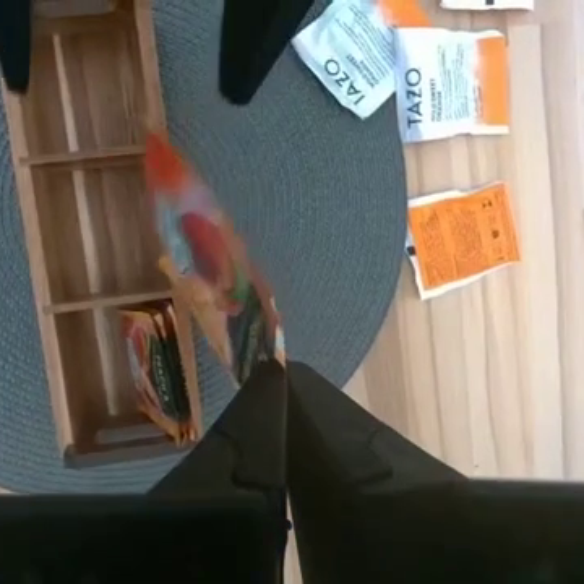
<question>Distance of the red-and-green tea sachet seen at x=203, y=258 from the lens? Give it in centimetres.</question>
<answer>Approximately 13.0 centimetres</answer>
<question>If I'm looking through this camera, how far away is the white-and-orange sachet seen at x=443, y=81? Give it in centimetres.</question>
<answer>Approximately 32.5 centimetres</answer>
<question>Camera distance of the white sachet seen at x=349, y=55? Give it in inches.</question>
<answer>Approximately 12.6 inches</answer>
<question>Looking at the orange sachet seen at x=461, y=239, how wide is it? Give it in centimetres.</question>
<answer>Approximately 7.4 centimetres</answer>
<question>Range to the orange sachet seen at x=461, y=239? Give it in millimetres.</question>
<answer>Approximately 343 millimetres</answer>
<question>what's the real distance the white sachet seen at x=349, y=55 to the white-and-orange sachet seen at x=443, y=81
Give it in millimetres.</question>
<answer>Approximately 62 millimetres</answer>
